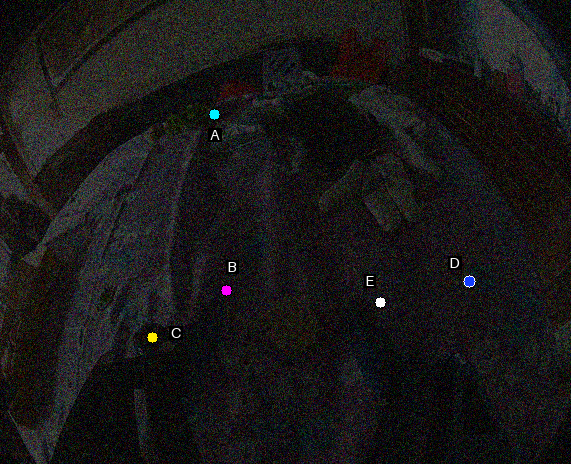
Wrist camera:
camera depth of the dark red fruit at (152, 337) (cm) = 11.3
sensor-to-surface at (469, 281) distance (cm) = 10.2
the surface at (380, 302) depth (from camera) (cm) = 11.8
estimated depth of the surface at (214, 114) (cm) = 36.6
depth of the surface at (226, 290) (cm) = 14.4
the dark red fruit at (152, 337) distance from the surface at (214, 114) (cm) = 41.4
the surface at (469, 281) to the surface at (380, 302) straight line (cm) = 6.6
